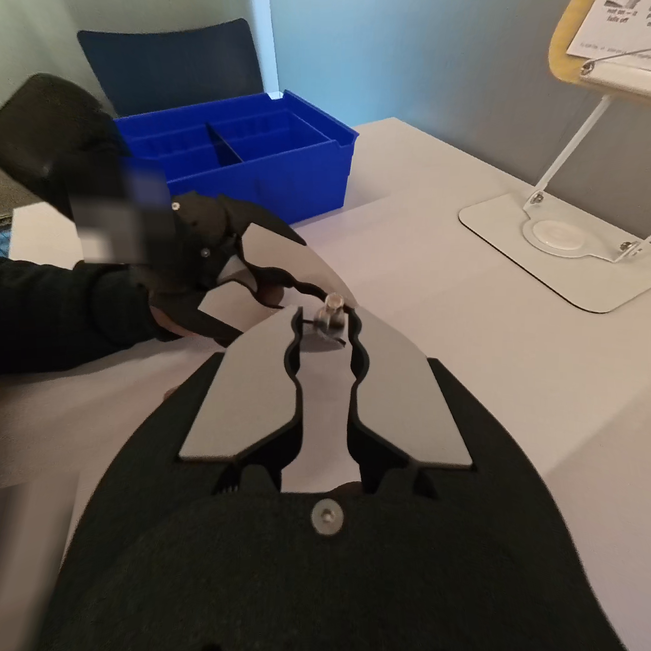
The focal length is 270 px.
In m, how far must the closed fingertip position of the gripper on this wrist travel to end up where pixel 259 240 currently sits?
0.07

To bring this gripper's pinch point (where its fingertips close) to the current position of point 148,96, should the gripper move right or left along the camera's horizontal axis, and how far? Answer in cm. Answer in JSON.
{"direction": "left", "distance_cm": 51.1}

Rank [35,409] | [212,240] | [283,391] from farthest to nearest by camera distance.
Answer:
[35,409] > [212,240] > [283,391]

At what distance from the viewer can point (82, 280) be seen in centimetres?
23.0

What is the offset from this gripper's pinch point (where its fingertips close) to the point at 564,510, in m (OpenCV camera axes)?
(0.172, 0.143, 0.053)

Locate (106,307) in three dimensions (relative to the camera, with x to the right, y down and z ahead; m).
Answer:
(-0.185, -0.016, 0.231)

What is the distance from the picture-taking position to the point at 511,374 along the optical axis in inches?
10.17

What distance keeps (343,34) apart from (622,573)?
3.393ft

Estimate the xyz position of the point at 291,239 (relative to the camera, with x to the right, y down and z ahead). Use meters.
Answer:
(-0.022, -0.055, 0.176)

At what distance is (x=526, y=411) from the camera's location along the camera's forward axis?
0.781 feet

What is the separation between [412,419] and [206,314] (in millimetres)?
137

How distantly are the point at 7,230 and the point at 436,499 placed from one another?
1656 millimetres

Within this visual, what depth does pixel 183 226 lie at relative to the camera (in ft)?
0.57

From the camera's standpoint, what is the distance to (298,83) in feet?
3.05

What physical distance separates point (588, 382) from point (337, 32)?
37.08 inches

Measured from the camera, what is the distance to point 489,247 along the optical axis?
0.37 meters

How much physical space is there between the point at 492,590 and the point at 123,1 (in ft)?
4.48

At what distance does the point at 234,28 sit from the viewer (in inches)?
33.00

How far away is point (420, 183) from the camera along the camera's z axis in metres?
0.47

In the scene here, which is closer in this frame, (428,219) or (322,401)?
(322,401)

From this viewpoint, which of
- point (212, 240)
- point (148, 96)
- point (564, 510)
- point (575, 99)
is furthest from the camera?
point (148, 96)

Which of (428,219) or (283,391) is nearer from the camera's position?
(283,391)

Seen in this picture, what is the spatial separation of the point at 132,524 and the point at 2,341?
0.959ft

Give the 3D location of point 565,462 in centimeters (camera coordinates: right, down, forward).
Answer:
(18.8, 10.8, 21.4)

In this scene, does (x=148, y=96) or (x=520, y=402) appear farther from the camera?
(x=148, y=96)

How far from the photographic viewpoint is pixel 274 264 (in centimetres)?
17.1

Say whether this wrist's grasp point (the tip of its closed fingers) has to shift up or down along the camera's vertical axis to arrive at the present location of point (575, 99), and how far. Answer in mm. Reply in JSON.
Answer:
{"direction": "up", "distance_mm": 307}
